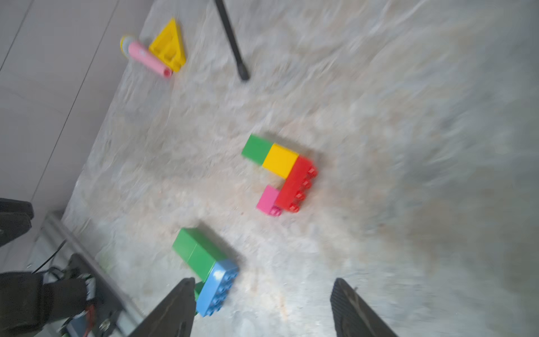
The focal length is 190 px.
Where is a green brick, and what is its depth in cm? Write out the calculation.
Position in the image: (257, 148)
Endpoints: (251, 159), (262, 138)
Apparent span = √((262 - 251)² + (159 - 138)²) = 24 px
Real span ≈ 3.1 cm
Depth = focal length × real span / apparent span = 190 × 3.1 / 24 = 24.5 cm
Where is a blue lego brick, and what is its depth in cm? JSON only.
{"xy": [217, 284], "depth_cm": 24.3}
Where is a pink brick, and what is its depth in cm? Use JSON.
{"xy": [266, 206], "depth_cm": 23.8}
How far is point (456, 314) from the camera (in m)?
0.17
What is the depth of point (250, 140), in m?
0.27
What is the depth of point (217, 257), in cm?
26.2
